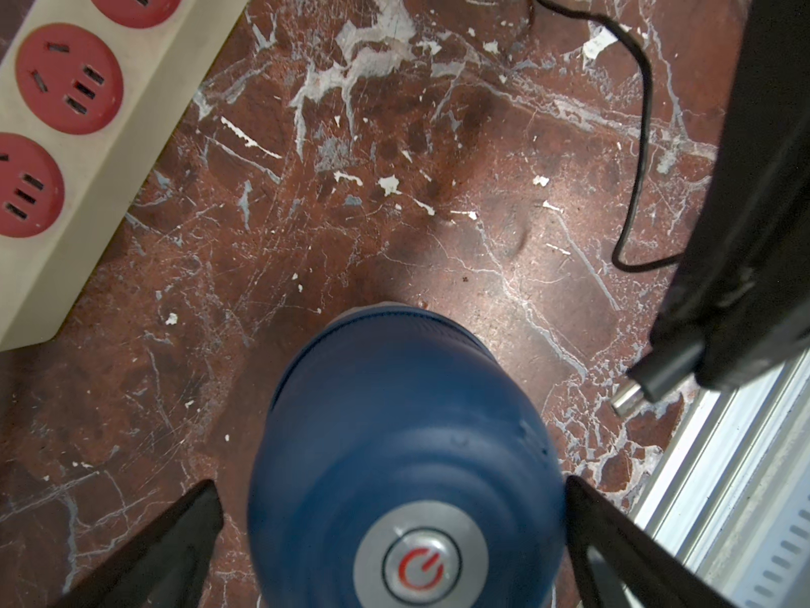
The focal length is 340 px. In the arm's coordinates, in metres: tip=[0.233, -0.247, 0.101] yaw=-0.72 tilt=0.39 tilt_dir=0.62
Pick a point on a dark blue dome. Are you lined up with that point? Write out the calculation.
Dark blue dome: pixel (402, 431)
Where the gripper would land: (386, 495)
Offset right in the picture ≈ 0.001 m
Offset up in the picture ≈ 0.026 m
Picture right, in the arm's axes = (cos(yaw), sin(yaw)) = (cos(-0.72), sin(-0.72)) = (0.752, -0.659)
Picture up, in the arm's axes = (-sin(yaw), cos(yaw)) = (0.659, 0.752)
Move = offset right × picture right + offset up × picture up = 0.001 × (0.752, -0.659) + 0.026 × (0.659, 0.752) = (0.018, 0.019) m
Goal = tip + move = (0.233, -0.247) + (0.018, 0.019) = (0.251, -0.228) m
Distance to move = √(0.018² + 0.019²) = 0.026 m
Lined up (within 0.02 m)? 0.026 ≥ 0.02, so no
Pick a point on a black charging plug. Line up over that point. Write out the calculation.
Black charging plug: pixel (640, 386)
Where the gripper would land: (386, 495)
Offset right in the picture ≈ 0.051 m
Offset up in the picture ≈ 0.036 m
Picture right, in the arm's axes = (cos(yaw), sin(yaw)) = (cos(-0.72), sin(-0.72)) = (0.752, -0.659)
Picture up, in the arm's axes = (-sin(yaw), cos(yaw)) = (0.659, 0.752)
Move = offset right × picture right + offset up × picture up = 0.051 × (0.752, -0.659) + 0.036 × (0.659, 0.752) = (0.062, -0.007) m
Goal = tip + move = (0.233, -0.247) + (0.062, -0.007) = (0.295, -0.254) m
Distance to move = √(0.062² + (-0.007)²) = 0.062 m
Lined up before the move (within 0.02 m)? 0.062 ≥ 0.02, so no
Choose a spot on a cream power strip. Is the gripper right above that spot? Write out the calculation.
Cream power strip: pixel (7, 183)
Where the gripper would land: (386, 495)
Offset right in the picture ≈ -0.141 m
Offset up in the picture ≈ 0.089 m
Picture right, in the arm's axes = (cos(yaw), sin(yaw)) = (cos(-0.72), sin(-0.72)) = (0.752, -0.659)
Picture up, in the arm's axes = (-sin(yaw), cos(yaw)) = (0.659, 0.752)
Move = offset right × picture right + offset up × picture up = -0.141 × (0.752, -0.659) + 0.089 × (0.659, 0.752) = (-0.047, 0.160) m
Goal = tip + move = (0.233, -0.247) + (-0.047, 0.160) = (0.186, -0.087) m
Distance to move = √((-0.047)² + 0.160²) = 0.167 m
Lined up (within 0.02 m)? 0.167 ≥ 0.02, so no
